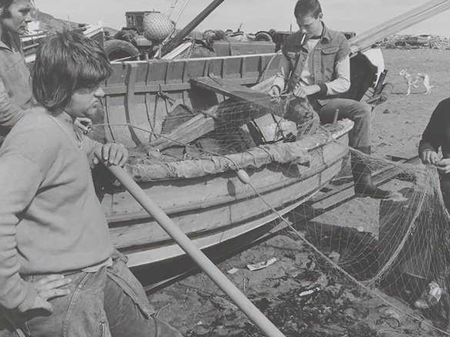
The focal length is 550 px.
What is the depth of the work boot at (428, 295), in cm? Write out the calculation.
Edge pixels: (438, 282), (418, 309)
True size ≈ 26.0 cm
Size in the image = √((438 - 418)² + (309 - 282)²) = 34 px
Distance = focal length · true size / size in the image = 550 · 26.0 / 34 = 420.6 cm
